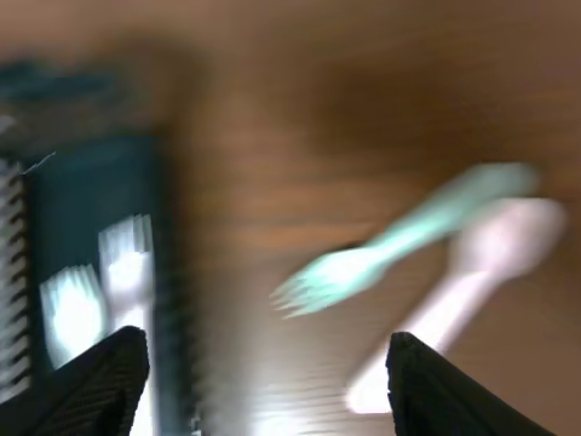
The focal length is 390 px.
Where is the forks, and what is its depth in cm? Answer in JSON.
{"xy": [76, 308], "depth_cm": 25.8}
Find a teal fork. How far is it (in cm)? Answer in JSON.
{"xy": [402, 244], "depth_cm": 24.5}
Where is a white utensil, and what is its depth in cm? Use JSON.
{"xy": [462, 291], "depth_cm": 23.9}
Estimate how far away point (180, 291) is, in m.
0.257
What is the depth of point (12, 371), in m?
0.235
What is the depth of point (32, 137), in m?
0.252
